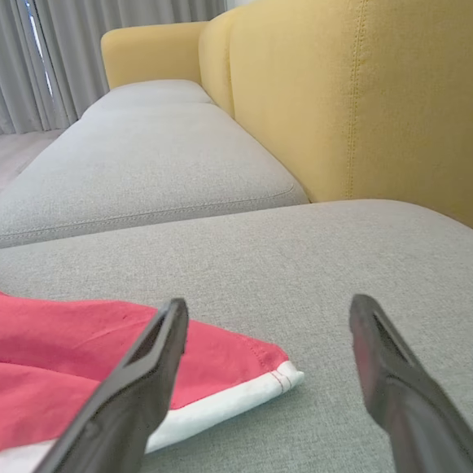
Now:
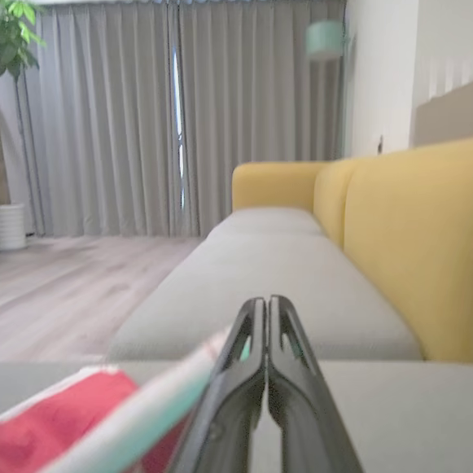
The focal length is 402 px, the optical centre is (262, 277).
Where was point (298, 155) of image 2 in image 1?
[177, 17]
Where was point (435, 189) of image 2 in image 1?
[308, 15]
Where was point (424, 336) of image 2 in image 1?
[311, 184]
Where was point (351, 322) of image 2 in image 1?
[235, 179]
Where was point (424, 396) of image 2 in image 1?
[301, 229]
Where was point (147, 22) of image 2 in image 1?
out of view
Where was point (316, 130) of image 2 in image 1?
out of view
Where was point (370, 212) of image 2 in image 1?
[252, 64]
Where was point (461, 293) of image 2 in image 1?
[340, 129]
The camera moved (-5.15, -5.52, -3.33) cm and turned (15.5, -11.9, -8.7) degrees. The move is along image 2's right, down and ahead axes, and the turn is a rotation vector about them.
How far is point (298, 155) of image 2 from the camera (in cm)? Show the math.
Same point in image 1: (177, 17)
Lens distortion: small
Without the rotation = (177, 17) rotated by (-15.5, 11.9, 8.7) degrees = (294, 151)
Disparity in x = 294 - 298 = -4 px, too small to triangulate
Estimated depth ≈ 365.0 cm
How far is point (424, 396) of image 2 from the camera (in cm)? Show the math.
Same point in image 1: (301, 229)
Lens distortion: small
Without the rotation = (301, 229) rotated by (-15.5, 11.9, 8.7) degrees = (388, 352)
Disparity in y = 352 - 396 = -44 px
Pixels from centre = 352 - 277 = 75 px
Depth = (focal length * move down - pixels from centre * move ahead) / disparity = (402 * (-5.52) - 75 * (-3.33)) / (-44) = (-2219.04 - (-249.75)) / (-44) = -1969.29 / (-44) = 44.8 cm
